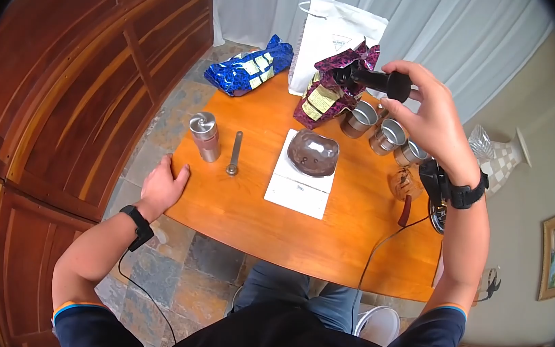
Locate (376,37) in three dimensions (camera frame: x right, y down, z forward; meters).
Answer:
(0.242, -0.337, 0.392)

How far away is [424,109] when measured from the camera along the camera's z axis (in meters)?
0.182

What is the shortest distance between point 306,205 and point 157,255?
1.016 meters

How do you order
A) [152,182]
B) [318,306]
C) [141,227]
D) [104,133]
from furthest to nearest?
[104,133], [318,306], [152,182], [141,227]

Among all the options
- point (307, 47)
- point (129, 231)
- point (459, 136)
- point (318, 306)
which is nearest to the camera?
point (459, 136)

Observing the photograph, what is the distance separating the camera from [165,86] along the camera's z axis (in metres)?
1.294

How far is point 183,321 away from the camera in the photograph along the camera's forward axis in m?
0.857

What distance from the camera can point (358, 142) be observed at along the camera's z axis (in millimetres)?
543

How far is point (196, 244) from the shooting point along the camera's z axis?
1054 millimetres

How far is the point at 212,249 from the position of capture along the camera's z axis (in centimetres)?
105.6

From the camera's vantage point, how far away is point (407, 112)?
8.18 inches

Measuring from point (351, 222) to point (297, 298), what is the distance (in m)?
0.297

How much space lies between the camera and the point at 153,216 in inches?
13.70

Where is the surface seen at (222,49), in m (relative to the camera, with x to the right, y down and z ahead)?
(-0.497, -1.139, 1.629)

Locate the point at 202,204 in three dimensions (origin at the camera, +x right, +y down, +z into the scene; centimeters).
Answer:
(-15.8, 6.4, 42.0)

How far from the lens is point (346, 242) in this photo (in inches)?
16.93

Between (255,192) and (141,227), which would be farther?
(255,192)

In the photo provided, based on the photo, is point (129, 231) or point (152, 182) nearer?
point (129, 231)

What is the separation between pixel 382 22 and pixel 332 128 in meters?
0.320

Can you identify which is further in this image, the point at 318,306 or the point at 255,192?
the point at 318,306

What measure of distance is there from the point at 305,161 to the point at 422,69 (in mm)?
308

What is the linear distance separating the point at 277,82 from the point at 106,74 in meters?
0.919

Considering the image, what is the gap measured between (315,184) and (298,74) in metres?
0.291
